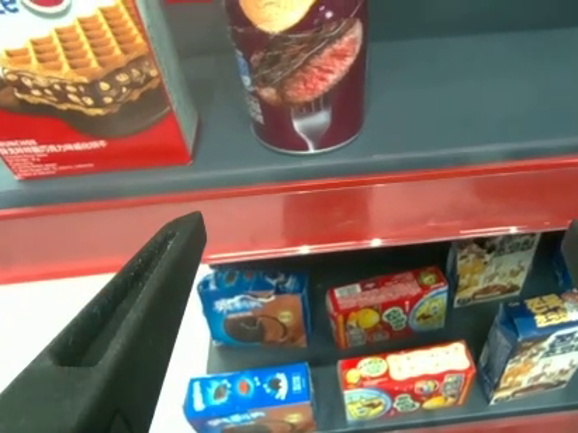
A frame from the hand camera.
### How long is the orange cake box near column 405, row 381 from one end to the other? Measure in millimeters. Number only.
133

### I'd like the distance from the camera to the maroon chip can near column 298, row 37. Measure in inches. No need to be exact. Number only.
7

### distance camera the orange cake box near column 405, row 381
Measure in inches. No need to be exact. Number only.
18

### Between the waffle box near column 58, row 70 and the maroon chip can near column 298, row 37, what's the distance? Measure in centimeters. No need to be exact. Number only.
10

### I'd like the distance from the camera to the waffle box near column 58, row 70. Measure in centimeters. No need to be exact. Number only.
18

